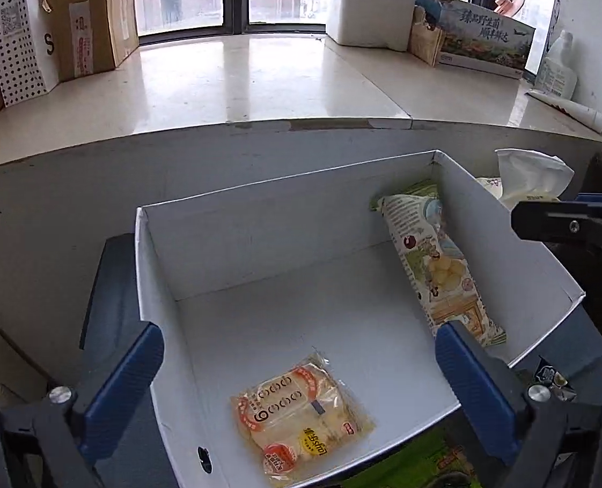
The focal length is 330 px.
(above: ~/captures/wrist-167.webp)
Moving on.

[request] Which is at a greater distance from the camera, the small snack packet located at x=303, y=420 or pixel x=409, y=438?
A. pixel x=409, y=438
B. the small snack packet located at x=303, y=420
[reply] B.
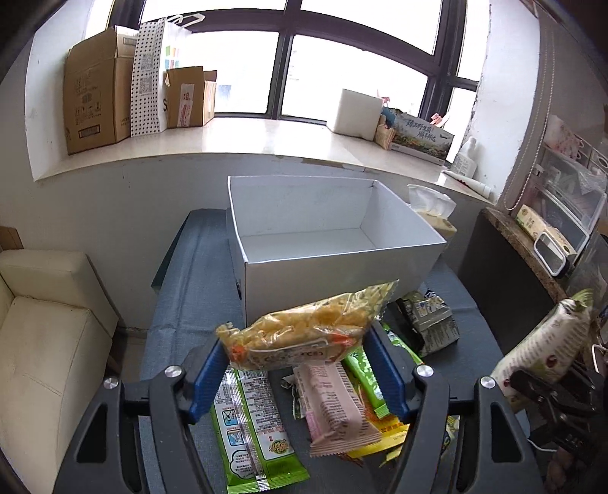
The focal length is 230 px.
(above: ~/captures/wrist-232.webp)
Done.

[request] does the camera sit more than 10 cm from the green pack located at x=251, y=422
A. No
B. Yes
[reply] B.
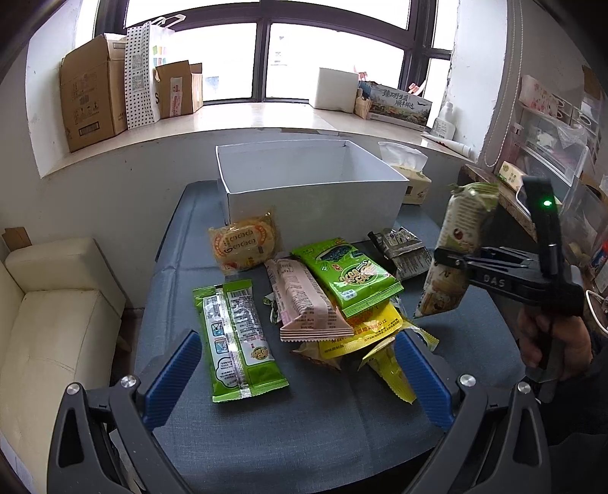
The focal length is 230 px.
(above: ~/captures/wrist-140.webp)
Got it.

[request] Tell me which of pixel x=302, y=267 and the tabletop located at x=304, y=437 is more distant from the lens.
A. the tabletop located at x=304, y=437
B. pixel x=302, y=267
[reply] B.
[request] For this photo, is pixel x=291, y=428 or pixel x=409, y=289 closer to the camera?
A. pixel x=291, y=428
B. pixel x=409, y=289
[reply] A.
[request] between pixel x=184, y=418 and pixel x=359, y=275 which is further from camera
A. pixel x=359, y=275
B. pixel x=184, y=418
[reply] A.
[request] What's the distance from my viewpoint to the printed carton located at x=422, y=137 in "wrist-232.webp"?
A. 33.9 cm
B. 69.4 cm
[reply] B.
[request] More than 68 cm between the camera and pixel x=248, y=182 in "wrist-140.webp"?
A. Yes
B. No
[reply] B.
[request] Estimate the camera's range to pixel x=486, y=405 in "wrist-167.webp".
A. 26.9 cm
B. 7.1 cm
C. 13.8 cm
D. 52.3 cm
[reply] B.
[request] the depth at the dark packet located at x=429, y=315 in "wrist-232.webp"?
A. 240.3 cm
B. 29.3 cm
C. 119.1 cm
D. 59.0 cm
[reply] B.
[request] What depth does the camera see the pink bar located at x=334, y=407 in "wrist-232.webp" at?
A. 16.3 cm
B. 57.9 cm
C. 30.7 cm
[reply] A.
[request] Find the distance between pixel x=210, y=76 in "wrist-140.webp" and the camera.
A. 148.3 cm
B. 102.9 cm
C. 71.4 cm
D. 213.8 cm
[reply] C.
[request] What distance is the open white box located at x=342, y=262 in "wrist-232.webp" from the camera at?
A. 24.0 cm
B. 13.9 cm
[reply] A.
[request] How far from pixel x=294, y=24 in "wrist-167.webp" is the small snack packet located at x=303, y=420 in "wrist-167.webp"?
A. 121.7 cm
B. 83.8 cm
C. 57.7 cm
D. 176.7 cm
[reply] B.
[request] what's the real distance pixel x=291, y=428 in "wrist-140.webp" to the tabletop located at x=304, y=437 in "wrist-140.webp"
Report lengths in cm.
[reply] 1.6 cm.
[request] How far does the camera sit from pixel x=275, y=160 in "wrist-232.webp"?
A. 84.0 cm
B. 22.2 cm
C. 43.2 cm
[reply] C.
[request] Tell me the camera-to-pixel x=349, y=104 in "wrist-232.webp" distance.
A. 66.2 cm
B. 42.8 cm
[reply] A.
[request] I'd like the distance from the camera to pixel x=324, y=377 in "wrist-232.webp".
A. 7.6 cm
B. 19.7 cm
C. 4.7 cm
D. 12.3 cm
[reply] B.
